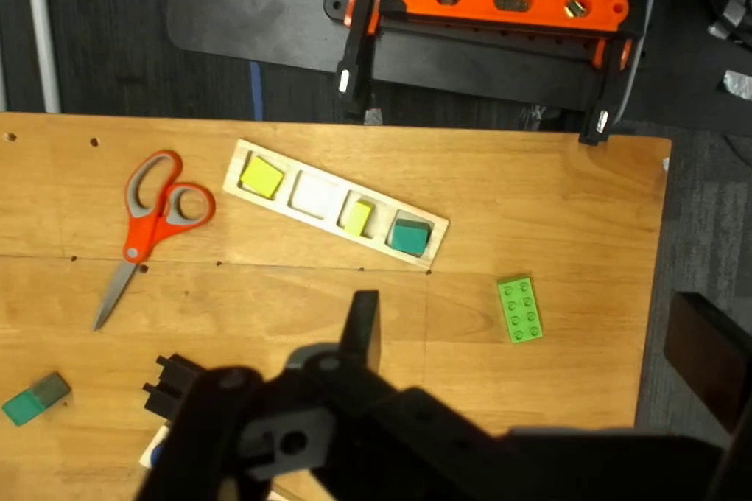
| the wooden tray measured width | 5.5cm. |
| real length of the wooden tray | 21.6cm. |
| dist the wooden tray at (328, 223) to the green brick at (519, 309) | 20.6cm. |
